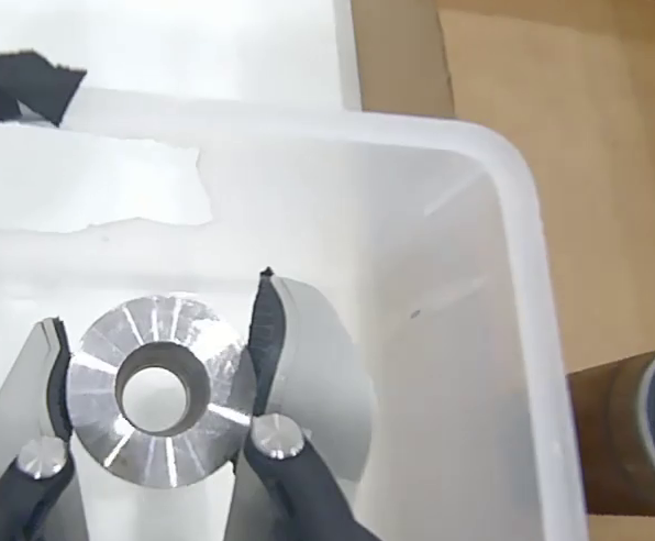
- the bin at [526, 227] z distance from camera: 14.4 cm
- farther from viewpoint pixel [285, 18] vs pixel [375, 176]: pixel [285, 18]
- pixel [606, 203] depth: 29.6 cm
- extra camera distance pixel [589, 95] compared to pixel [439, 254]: 15.5 cm
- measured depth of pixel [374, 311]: 20.2 cm
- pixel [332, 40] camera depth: 28.0 cm
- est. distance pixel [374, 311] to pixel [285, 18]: 16.4 cm
